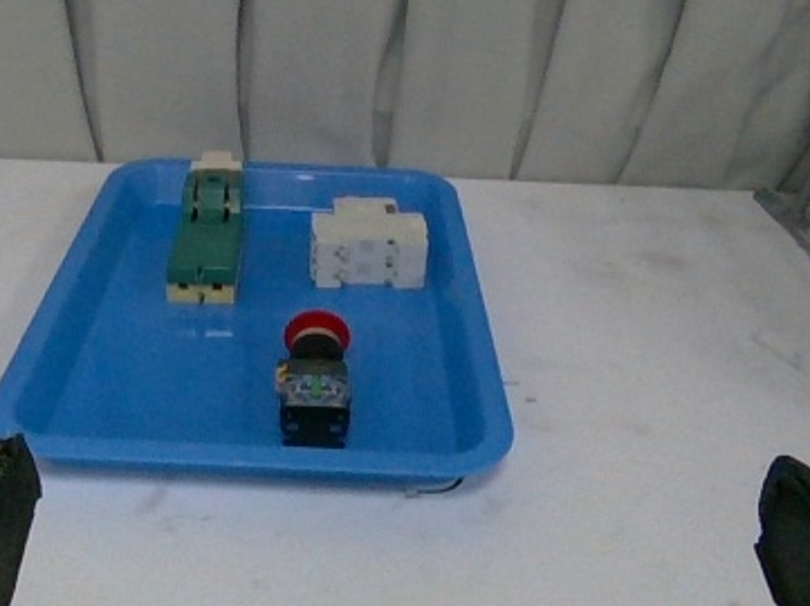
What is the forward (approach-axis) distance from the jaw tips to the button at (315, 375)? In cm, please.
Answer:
approx. 29.5 centimetres
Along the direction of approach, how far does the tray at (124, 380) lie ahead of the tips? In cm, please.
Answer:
approx. 33.0 centimetres
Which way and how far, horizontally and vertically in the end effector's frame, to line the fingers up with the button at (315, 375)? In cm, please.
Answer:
left: 0.2 centimetres, then down: 21.5 centimetres
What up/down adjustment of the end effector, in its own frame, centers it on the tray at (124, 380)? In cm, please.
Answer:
down: 24.4 centimetres
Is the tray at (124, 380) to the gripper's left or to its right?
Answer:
left
